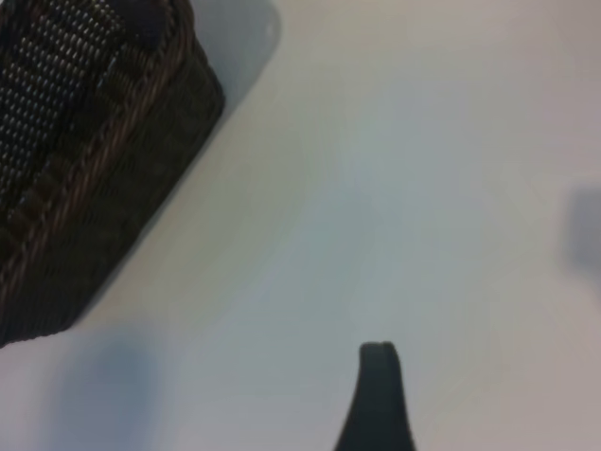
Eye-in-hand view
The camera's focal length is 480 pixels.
point x=446, y=72 further than 67 centimeters from cam
True or false?
Answer:
false
point x=434, y=275 further than 44 centimeters from cam
True or false?
Answer:
false
point x=311, y=228 further than 20 centimeters from cam
True or false?
Answer:
true
point x=249, y=132 further than 22 centimeters from cam
True or false?
Answer:
true
point x=555, y=171 further than 20 centimeters from cam
True or false?
Answer:
true
